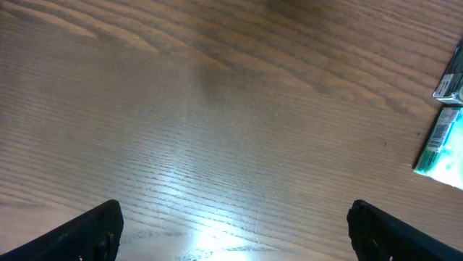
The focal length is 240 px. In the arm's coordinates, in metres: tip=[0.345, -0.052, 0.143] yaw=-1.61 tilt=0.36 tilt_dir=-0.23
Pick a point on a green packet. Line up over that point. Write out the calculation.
Green packet: pixel (439, 165)
Spot straight below the gripper: (222, 147)
Offset right in the image ≈ 0.218 m
Offset up in the image ≈ -0.013 m
Image right, in the arm's axes = (cos(yaw), sin(yaw)) = (cos(-1.61), sin(-1.61)) = (-0.039, -0.999)
Image up, in the arm's axes = (-sin(yaw), cos(yaw)) = (0.999, -0.039)
Move = offset right * image right + offset up * image up = 0.218 * (-0.039, -0.999) + (-0.013) * (0.999, -0.039) = (-0.021, -0.217) m
Goal = tip + move = (0.345, -0.052) + (-0.021, -0.217) = (0.324, -0.269) m
Length of the move = sqrt((-0.021)^2 + (-0.217)^2) = 0.218 m
Lined up before the move (within 0.02 m)? 0.218 >= 0.02, so no
